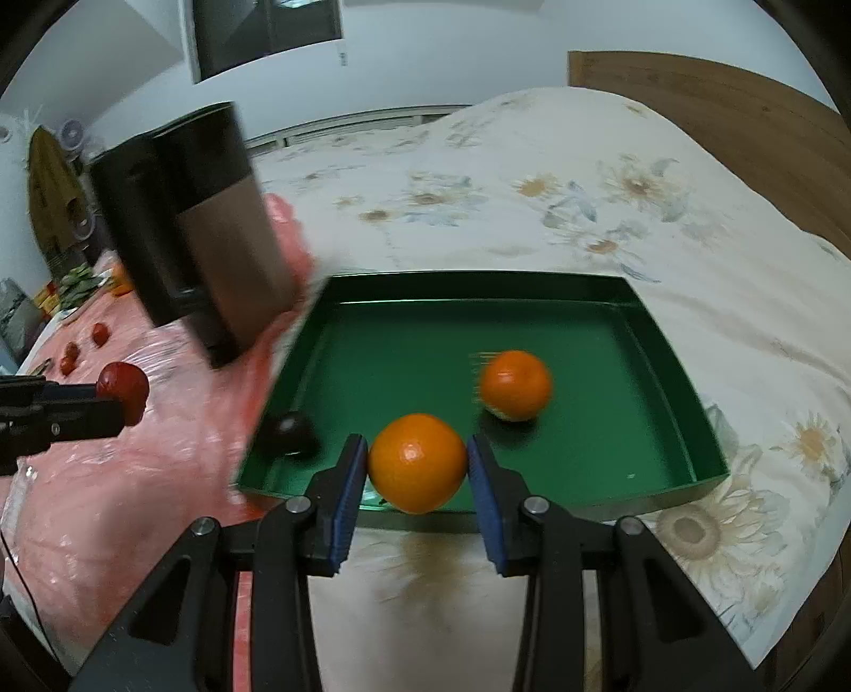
### If the hand sits mid-frame, which side of it, right or left, has more room to spare because of the dark round fruit @ (289, 433)?
Options: right | left
right

### Held up as a printed transparency and seen from its printed side, which side of the orange @ (417, 461) would the dark round fruit @ (289, 433) be on, left or right?
Options: right | left
left

### When painting this scene from back to front, would the dark round fruit @ (289, 433) be painted before the orange @ (417, 461)?
Options: no | yes
yes

